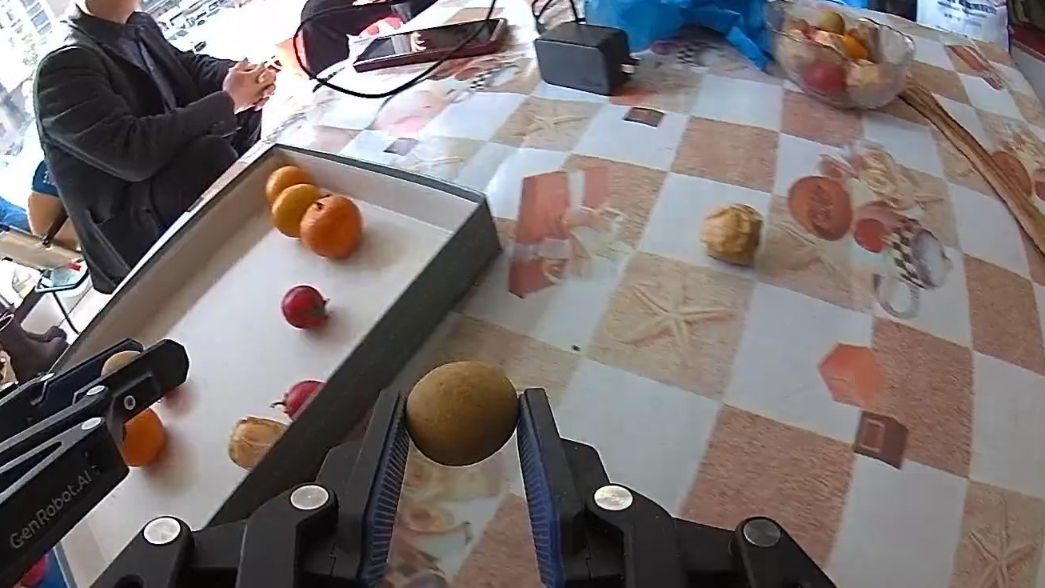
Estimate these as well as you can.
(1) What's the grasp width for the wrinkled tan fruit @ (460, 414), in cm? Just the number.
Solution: 2.6
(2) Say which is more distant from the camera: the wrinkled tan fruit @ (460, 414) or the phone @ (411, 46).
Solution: phone
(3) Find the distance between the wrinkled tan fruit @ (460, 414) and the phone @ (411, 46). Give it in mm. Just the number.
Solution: 472
